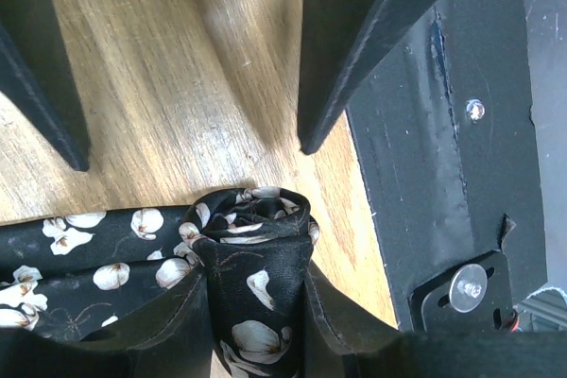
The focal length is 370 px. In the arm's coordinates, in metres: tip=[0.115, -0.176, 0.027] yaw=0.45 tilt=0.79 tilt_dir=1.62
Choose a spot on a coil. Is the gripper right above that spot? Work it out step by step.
Coil: pixel (253, 235)
Spot straight below the gripper: (260, 265)
Gap right in the image ≈ -0.013 m
Gap up in the image ≈ 0.020 m
Image right, in the arm's axes = (cos(yaw), sin(yaw)) = (cos(0.45), sin(0.45)) = (0.900, 0.435)
Image up, in the arm's axes = (-sin(yaw), cos(yaw)) = (-0.435, 0.900)
Move = gap right × image right + gap up × image up = -0.013 × (0.900, 0.435) + 0.020 × (-0.435, 0.900) = (-0.020, 0.012) m
Goal = tip + move = (0.115, -0.176) + (-0.020, 0.012) = (0.095, -0.164) m
Length of the move = √((-0.020)² + 0.012²) = 0.023 m
Lined up (within 0.02 m)? 0.023 ≥ 0.02, so no
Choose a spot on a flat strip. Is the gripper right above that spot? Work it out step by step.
Flat strip: pixel (66, 262)
Spot straight below the gripper: (260, 265)
Gap right in the image ≈ -0.070 m
Gap up in the image ≈ 0.007 m
Image right, in the arm's axes = (cos(yaw), sin(yaw)) = (cos(0.45), sin(0.45)) = (0.900, 0.435)
Image up, in the arm's axes = (-sin(yaw), cos(yaw)) = (-0.435, 0.900)
Move = gap right × image right + gap up × image up = -0.070 × (0.900, 0.435) + 0.007 × (-0.435, 0.900) = (-0.066, -0.024) m
Goal = tip + move = (0.115, -0.176) + (-0.066, -0.024) = (0.049, -0.200) m
Length of the move = √((-0.066)² + (-0.024)²) = 0.070 m
Lined up (within 0.02 m)? 0.070 ≥ 0.02, so no
